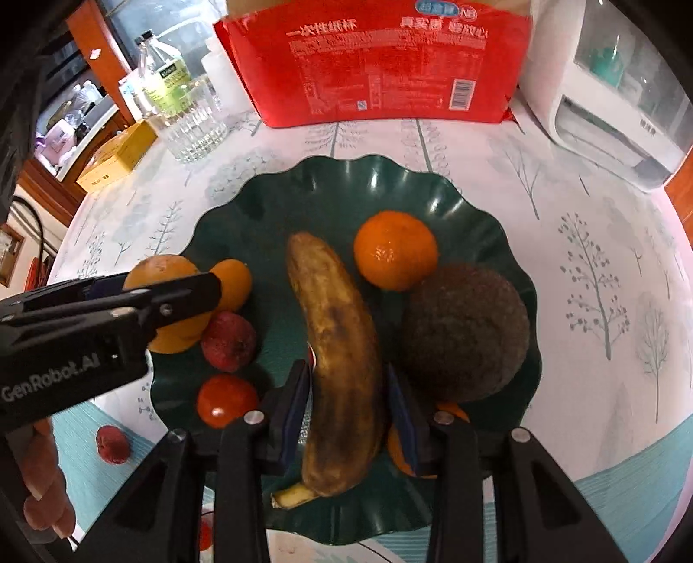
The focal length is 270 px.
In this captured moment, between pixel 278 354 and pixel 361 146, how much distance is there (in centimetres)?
19.2

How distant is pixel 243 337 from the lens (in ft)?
0.45

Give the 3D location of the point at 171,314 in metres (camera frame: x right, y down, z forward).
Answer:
(-0.071, 0.007, 0.090)

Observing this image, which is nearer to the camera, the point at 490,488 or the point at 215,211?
the point at 490,488

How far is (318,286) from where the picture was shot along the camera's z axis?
0.407 feet

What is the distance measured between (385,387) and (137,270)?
137 millimetres

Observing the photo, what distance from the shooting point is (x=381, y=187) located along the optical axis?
0.17m

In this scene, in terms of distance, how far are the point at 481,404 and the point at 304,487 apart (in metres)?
0.10

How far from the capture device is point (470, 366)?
88 mm

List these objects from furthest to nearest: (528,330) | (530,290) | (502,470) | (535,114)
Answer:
(535,114)
(530,290)
(528,330)
(502,470)

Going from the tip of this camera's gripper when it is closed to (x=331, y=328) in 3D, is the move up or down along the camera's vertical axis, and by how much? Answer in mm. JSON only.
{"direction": "up", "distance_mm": 23}

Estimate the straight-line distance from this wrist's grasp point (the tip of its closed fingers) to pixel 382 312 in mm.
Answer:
40

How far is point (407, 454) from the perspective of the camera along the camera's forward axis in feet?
0.24

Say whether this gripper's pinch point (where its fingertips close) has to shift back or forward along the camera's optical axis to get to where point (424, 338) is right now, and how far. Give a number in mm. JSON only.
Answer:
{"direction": "back", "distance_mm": 33}

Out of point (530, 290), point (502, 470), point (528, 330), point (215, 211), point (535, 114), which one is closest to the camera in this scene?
point (502, 470)

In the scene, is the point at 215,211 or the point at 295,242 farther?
the point at 215,211

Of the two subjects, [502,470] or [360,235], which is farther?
[360,235]

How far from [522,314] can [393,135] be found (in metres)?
0.21

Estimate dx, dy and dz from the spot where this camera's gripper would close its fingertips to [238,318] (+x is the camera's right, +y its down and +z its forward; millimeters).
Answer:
(-61, -25, 8)

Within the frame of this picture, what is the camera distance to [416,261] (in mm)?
128

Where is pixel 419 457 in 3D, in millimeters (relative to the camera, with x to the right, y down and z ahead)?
(21, 47, 66)

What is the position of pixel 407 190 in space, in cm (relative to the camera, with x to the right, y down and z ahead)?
(4.0, -7.2, 16.4)

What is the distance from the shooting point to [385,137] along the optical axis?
0.22m

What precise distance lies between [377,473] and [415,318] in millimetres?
87

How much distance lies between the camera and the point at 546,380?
0.13m

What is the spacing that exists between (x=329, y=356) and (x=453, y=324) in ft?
0.17

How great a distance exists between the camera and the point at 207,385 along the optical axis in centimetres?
12.4
